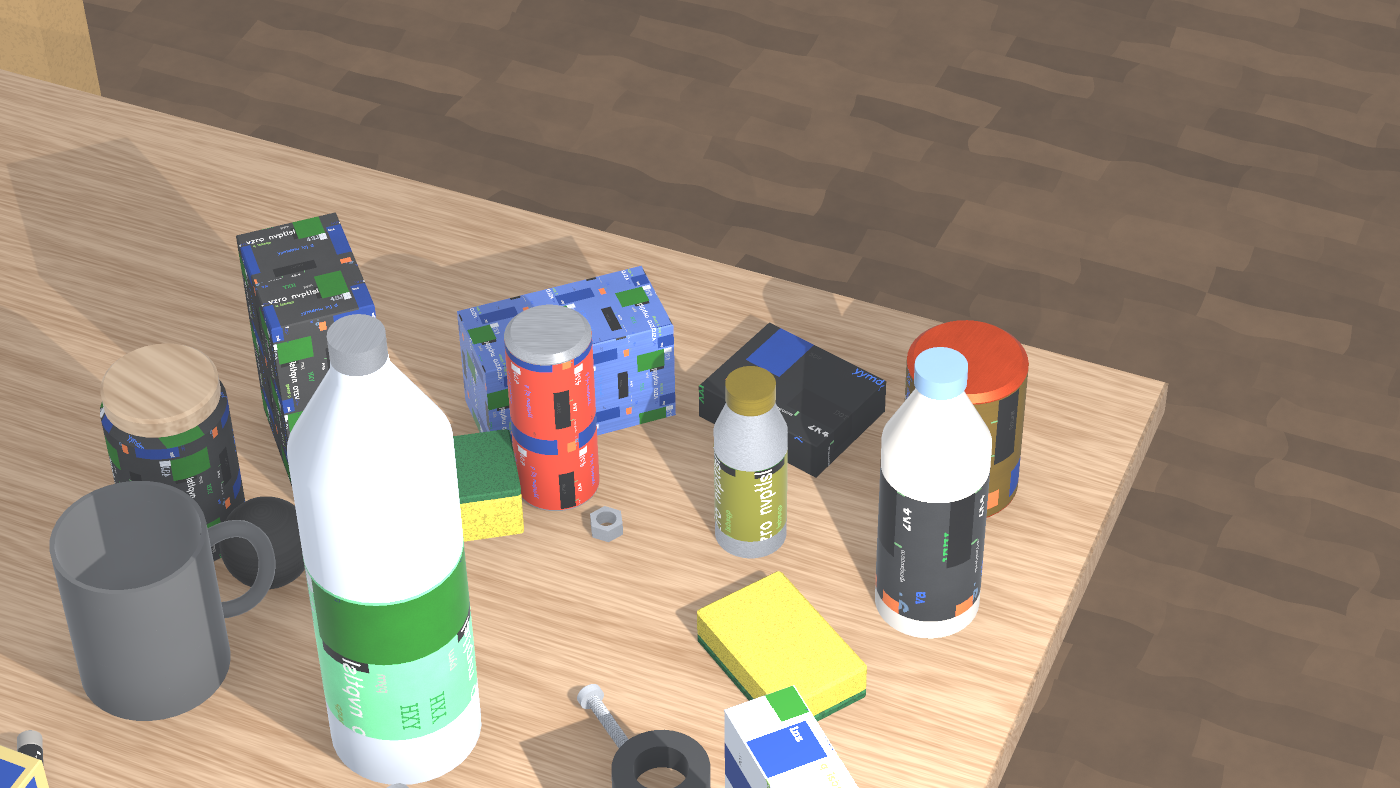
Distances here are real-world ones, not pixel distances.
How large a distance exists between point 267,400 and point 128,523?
17.2cm

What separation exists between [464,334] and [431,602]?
0.995 feet

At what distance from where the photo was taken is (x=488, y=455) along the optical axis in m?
1.800

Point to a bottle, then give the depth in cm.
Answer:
[385,564], 153.7 cm

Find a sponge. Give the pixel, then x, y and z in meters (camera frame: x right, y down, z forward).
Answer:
[781, 646], at (0.048, 0.148, 1.700)

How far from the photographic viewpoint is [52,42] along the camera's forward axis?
3171mm

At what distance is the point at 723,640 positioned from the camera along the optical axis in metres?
1.705

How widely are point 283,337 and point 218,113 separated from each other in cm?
190.1

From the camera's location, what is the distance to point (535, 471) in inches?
70.65

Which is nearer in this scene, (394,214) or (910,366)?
(910,366)

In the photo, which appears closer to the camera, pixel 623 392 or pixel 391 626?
pixel 391 626

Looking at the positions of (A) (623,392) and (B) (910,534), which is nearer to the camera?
(B) (910,534)

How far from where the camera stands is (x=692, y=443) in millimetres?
1863

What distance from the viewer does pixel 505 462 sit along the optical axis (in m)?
1.795

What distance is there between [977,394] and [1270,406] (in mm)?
1511

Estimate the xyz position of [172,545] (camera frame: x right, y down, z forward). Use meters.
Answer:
(-0.313, 0.090, 1.719)

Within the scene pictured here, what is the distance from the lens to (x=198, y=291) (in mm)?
1977

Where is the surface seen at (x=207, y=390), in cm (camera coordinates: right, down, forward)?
(-29.2, -0.2, 171.6)

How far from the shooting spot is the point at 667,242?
11.109 ft
